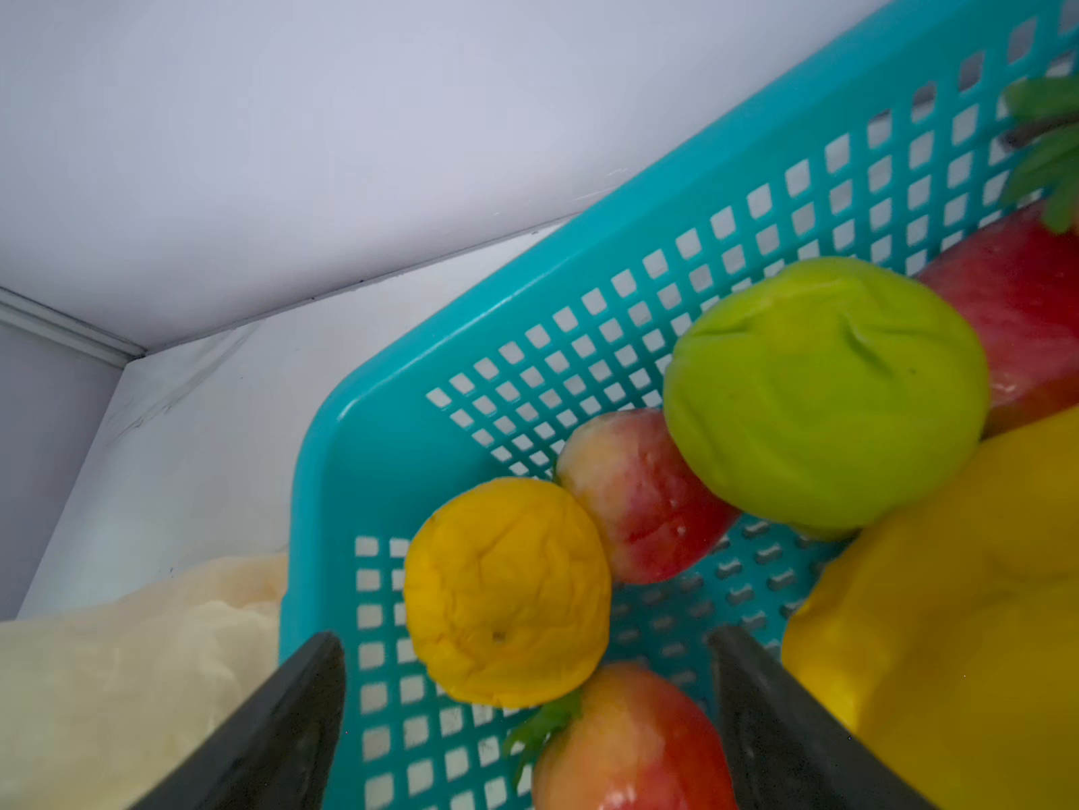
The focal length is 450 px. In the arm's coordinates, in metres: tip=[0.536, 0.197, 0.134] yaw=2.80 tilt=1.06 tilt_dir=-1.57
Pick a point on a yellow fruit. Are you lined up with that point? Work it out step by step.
Yellow fruit: pixel (508, 569)
Spot straight below the gripper: (604, 651)
Gap right in the image ≈ -0.017 m
Gap up in the image ≈ 0.020 m
Image right, in the arm's axes = (cos(yaw), sin(yaw)) = (cos(2.80), sin(2.80)) = (-0.942, 0.335)
Image up, in the arm's axes = (-sin(yaw), cos(yaw)) = (-0.335, -0.942)
Move = gap right × image right + gap up × image up = -0.017 × (-0.942, 0.335) + 0.020 × (-0.335, -0.942) = (0.009, -0.025) m
Target = tip + move = (0.536, 0.197) + (0.009, -0.025) = (0.545, 0.172) m
Distance to move = √(0.009² + (-0.025)²) = 0.027 m
Lined up (within 0.02 m)? 0.027 ≥ 0.02, so no
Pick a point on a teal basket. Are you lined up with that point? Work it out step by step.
Teal basket: pixel (859, 161)
Spot straight below the gripper: (604, 651)
Gap right in the image ≈ 0.093 m
Gap up in the image ≈ 0.107 m
Image right, in the arm's axes = (cos(yaw), sin(yaw)) = (cos(2.80), sin(2.80)) = (-0.942, 0.335)
Image up, in the arm's axes = (-sin(yaw), cos(yaw)) = (-0.335, -0.942)
Move = gap right × image right + gap up × image up = 0.093 × (-0.942, 0.335) + 0.107 × (-0.335, -0.942) = (-0.123, -0.070) m
Target = tip + move = (0.536, 0.197) + (-0.123, -0.070) = (0.413, 0.127) m
Distance to move = √((-0.123)² + (-0.070)²) = 0.142 m
Lined up (within 0.02 m)? 0.142 ≥ 0.02, so no
